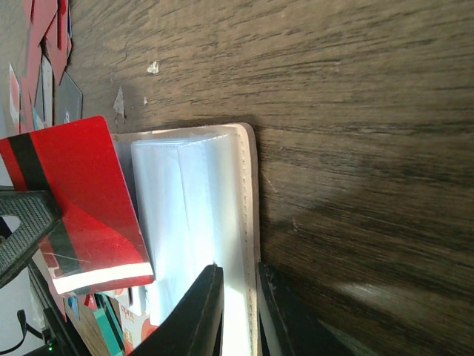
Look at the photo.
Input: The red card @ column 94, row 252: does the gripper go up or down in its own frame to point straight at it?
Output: Down.
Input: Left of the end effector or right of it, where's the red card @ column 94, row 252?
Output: Left.
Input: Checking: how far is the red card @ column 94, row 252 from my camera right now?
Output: 14 cm.
